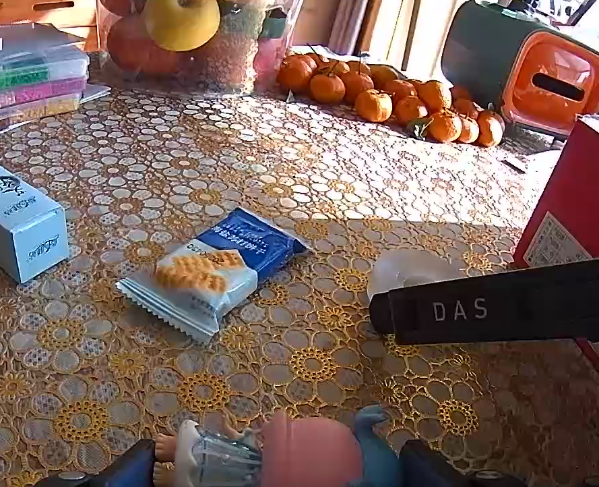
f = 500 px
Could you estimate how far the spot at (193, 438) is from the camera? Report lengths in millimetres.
129
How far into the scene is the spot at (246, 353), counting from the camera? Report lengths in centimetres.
20.3
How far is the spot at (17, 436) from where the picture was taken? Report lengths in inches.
5.8
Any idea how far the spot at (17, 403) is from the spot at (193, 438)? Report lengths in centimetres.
8.0
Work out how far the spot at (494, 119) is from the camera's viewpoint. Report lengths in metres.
0.495
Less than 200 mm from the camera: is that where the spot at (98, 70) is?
no
